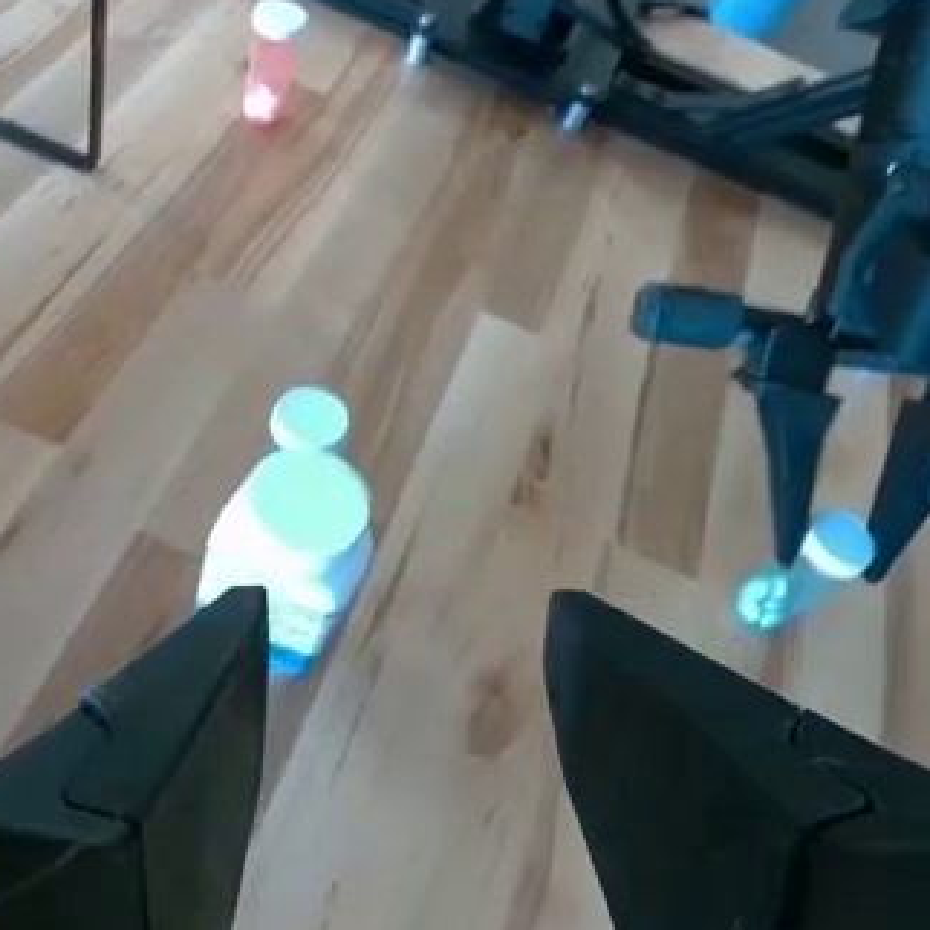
Input: Taking image rows numbered from the top, is the row of the smaller bottle at [784, 590] minus the row of the white cap at [310, 423] positive or negative?
Output: Positive
Input: If I'm looking into the lens and want the smaller bottle at [784, 590] moved next to the white cap at [310, 423], do I move it to my right or left?
Output: Right
Input: Which side should I shove the smaller bottle at [784, 590] from, right or left, so it slides out of the frame across the more distant side edge?
Output: Right
Input: Right or left: which direction should I push the white cap at [310, 423] to close its gap with the photo's centre line?
Output: Right
